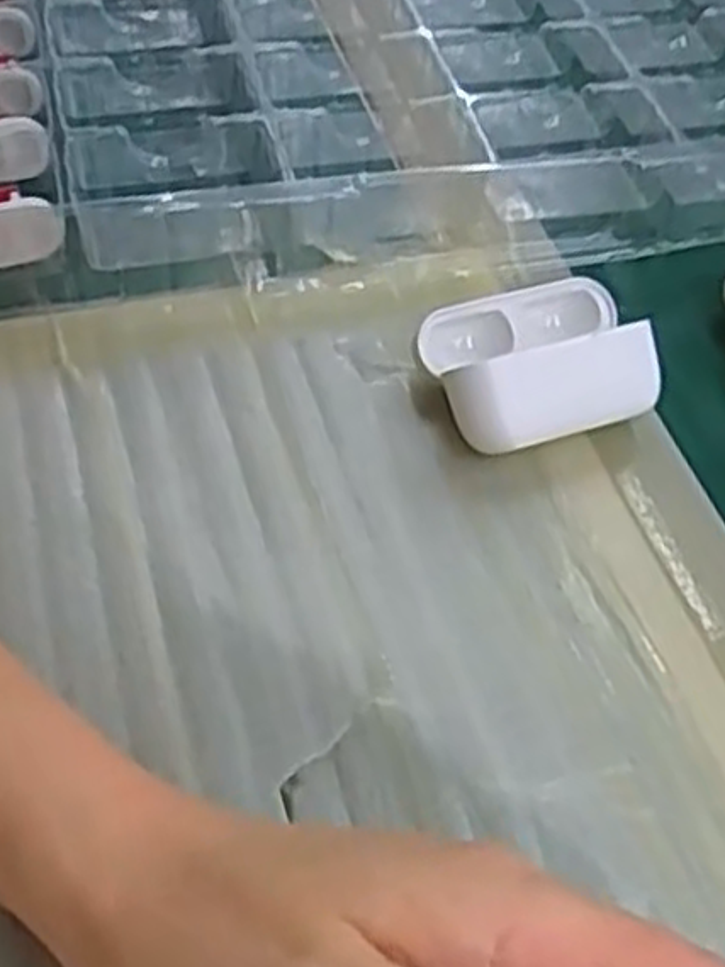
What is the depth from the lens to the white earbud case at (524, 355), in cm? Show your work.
Opposite edges: (441, 389), (652, 332)
Actual size parallel to the image plane ≈ 6.5 cm
Size in pixels = √((652 - 441)² + (389 - 332)²) = 219 px
Focal length ≈ 1160 px
Depth = focal length × actual size / size in pixels = 1160 × 6.5 / 219 = 34.4 cm
